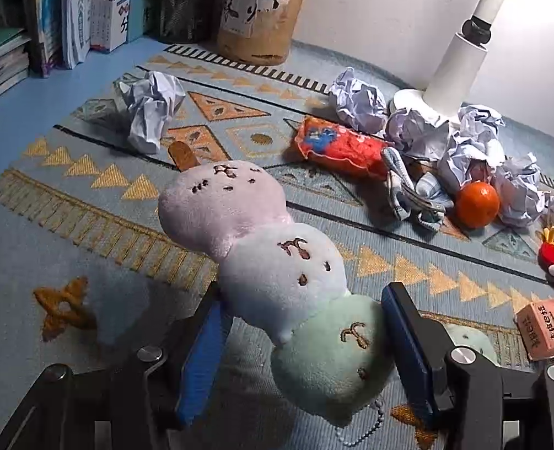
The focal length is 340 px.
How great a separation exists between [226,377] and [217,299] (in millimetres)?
66

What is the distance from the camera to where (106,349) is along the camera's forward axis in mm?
145

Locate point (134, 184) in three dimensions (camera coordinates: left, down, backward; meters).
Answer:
(0.099, -0.027, -0.218)

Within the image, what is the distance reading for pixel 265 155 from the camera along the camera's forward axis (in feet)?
0.877

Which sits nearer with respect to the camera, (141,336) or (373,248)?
(141,336)

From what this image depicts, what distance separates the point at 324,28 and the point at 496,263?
368mm

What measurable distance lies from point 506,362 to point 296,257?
0.602 ft

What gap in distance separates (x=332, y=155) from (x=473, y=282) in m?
0.148

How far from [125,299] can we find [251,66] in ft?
1.041

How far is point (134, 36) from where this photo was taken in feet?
1.230

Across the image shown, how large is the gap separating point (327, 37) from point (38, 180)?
0.398m

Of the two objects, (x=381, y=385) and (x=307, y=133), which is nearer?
(x=381, y=385)

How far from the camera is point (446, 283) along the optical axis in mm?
216

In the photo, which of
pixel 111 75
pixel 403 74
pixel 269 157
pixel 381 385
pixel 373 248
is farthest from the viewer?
pixel 403 74

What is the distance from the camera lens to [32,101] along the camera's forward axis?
0.840 ft

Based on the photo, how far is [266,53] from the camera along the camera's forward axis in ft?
1.215

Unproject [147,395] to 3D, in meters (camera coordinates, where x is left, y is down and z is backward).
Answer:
(0.030, 0.039, -0.067)

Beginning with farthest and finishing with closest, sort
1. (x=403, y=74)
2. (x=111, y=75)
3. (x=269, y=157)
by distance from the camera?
1. (x=403, y=74)
2. (x=111, y=75)
3. (x=269, y=157)

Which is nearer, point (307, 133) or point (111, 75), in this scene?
point (307, 133)

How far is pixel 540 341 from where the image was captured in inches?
6.84

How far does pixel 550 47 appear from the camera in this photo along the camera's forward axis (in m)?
0.315

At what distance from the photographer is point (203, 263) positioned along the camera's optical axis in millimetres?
191

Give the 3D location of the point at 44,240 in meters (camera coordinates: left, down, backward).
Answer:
(0.143, 0.012, -0.173)
